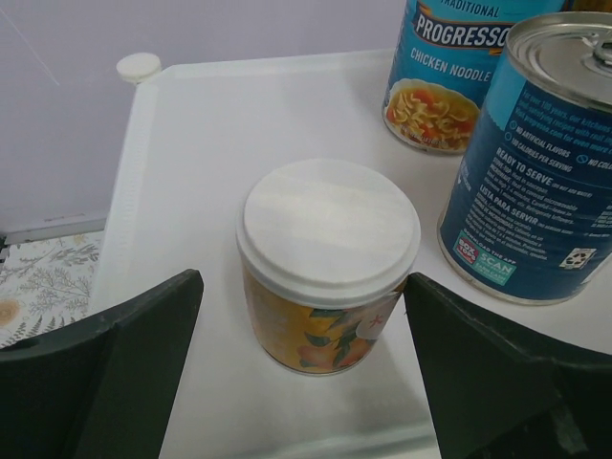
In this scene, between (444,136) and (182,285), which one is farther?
(444,136)

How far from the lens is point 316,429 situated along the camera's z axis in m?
0.151

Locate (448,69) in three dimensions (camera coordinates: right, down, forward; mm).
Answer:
(81, -96, 215)

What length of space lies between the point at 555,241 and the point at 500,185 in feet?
0.109

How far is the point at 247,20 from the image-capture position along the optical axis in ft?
1.390

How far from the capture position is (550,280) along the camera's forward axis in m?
0.174

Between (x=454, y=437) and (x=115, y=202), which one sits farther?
(x=115, y=202)

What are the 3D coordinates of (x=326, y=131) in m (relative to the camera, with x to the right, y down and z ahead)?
(0.013, -0.076, 0.275)

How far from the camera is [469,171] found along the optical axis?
17.7 centimetres

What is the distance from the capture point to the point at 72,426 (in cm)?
7.1

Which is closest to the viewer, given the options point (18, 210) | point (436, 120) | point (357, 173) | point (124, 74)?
point (357, 173)

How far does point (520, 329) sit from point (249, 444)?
0.368 ft

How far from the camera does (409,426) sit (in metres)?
0.149

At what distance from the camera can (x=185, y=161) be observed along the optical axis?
0.247 m

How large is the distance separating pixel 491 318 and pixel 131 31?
46.6 cm

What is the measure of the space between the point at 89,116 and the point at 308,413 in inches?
19.11

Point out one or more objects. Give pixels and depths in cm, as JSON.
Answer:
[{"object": "short jar", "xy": [327, 229], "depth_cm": 12.6}, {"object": "blue cans", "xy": [535, 182], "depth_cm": 14.4}]

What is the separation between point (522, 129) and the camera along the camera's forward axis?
13.9 centimetres
